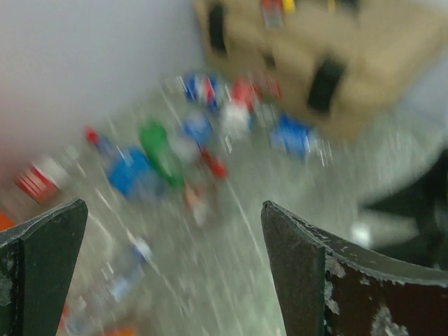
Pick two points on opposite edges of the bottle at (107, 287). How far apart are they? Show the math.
Actual size: about 5.9 cm
Edges: (97, 279), (123, 301)
Apparent size = sqrt((123 - 97)^2 + (301 - 279)^2) = 34 px
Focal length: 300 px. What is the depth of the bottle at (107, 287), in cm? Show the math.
Distance from the camera = focal length * actual size / apparent size = 300 * 5.9 / 34 = 52.1 cm
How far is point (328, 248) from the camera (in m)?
0.086
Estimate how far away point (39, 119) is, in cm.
61.7
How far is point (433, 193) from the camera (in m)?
0.313
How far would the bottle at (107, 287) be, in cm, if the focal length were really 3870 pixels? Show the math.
Distance from the camera = focal length * actual size / apparent size = 3870 * 5.9 / 34 = 671.6 cm
